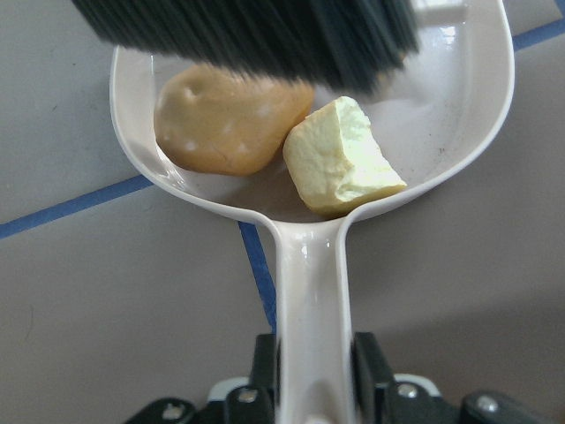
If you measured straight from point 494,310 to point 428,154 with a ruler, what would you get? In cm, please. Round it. 10 centimetres
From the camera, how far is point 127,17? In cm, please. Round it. 14 centimetres
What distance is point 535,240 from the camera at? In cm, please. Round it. 23 centimetres
